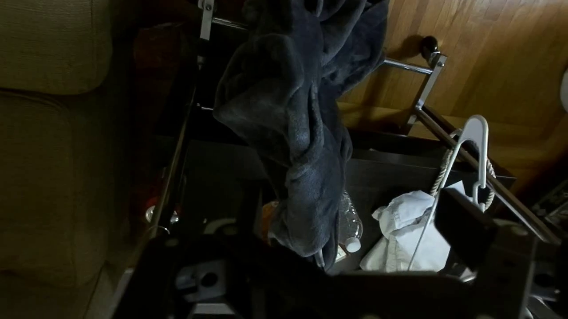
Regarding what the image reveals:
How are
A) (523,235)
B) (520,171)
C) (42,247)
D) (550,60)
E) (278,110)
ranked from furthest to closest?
(520,171)
(550,60)
(42,247)
(278,110)
(523,235)

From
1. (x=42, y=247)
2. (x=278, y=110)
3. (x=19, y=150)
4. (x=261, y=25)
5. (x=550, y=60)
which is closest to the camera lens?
(x=278, y=110)

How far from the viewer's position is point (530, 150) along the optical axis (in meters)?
1.355

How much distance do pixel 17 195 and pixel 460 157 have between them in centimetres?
100.7

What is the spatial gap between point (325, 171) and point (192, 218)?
0.483 meters

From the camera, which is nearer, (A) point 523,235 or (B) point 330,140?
(A) point 523,235

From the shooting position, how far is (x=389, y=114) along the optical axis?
1196 mm

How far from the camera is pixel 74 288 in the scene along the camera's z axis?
2.701 feet

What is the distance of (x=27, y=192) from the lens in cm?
66.2

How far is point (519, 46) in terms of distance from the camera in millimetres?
1095

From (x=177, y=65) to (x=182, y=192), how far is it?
551 mm

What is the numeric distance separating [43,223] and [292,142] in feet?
2.161

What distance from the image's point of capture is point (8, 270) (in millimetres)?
775

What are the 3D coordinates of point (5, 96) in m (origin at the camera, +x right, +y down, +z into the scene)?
(-0.484, -0.110, 0.560)

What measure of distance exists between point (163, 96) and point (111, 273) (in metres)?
0.579

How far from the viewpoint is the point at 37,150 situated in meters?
0.619

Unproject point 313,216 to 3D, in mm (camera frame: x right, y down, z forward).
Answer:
(30, 64, 373)

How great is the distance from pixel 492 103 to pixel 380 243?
2.426ft

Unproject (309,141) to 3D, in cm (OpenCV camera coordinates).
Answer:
(2.5, -2.2, 36.1)

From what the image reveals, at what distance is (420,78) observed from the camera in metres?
1.125

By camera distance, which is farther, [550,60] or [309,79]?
[550,60]

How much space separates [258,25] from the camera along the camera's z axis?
0.497m

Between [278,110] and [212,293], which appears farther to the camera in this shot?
[278,110]
